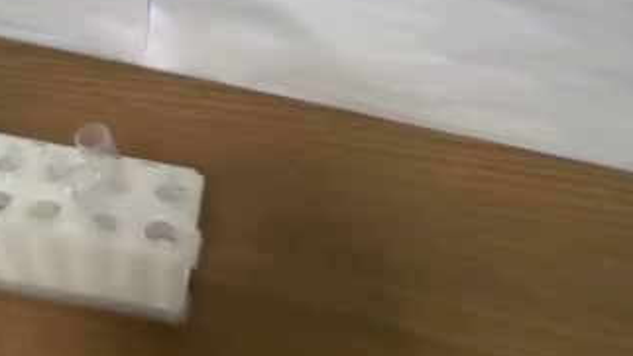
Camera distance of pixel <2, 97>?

17.2 in

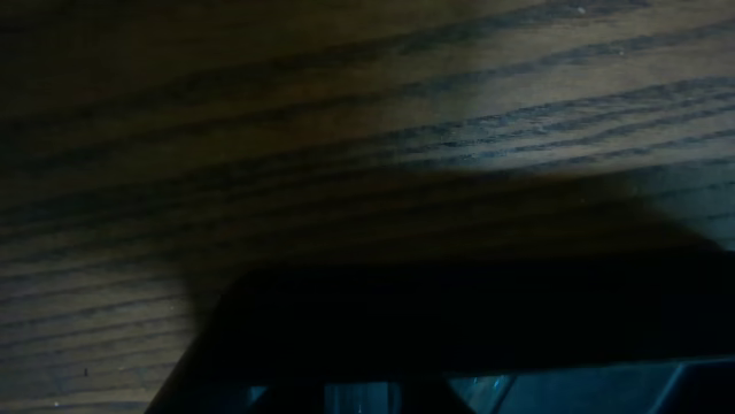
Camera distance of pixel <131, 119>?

3.3 in

